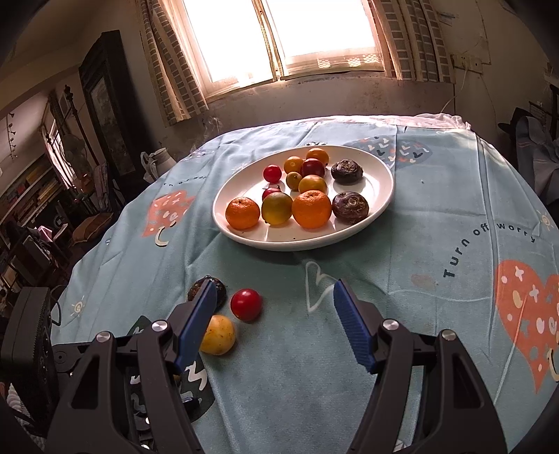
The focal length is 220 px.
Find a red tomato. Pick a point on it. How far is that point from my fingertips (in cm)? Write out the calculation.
Where the fingertips would meet: pixel (278, 287), depth ≈ 12.9 cm
Red tomato: pixel (246, 304), depth ≈ 18.2 cm
Forward = object depth - fingertip depth = 18.2 - 12.9 = 5.3 cm
Right of the fingertips ≈ -2.7 cm
Down from the fingertips ≈ 3.1 cm
Straight-line distance = √(forward² + right² + down²) = √(5.3² + (-2.7)² + 3.1²) = 6.7 cm
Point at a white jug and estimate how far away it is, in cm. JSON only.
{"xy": [159, 162], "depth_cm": 98.0}
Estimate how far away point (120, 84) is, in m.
0.99
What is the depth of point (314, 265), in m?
0.21
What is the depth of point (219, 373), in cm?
15.2
